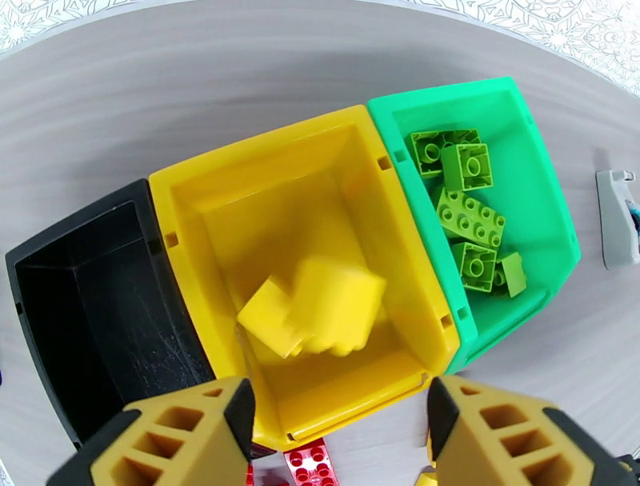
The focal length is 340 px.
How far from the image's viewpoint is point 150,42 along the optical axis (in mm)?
225

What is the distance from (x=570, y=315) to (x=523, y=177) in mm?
185

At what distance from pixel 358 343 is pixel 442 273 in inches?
2.71

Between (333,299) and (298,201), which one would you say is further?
(298,201)

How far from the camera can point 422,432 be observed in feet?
0.780

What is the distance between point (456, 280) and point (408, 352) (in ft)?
0.264

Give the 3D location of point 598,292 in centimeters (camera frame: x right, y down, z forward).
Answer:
(31.6, 6.6, 29.1)

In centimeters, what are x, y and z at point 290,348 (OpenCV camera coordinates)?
(-2.4, 6.6, 19.0)

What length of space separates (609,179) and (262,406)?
413 mm

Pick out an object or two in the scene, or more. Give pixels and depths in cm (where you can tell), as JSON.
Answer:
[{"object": "yellow bin", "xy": [264, 184]}, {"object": "yellow brick", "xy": [328, 308], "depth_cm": 19.2}]

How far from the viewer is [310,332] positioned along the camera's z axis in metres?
0.192

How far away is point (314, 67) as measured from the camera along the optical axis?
0.814ft

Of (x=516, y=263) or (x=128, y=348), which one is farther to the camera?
(x=516, y=263)

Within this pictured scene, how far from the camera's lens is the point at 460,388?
0.078 m

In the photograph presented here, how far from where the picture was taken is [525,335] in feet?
0.868

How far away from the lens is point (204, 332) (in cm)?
14.2

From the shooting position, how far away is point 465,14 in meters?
0.294
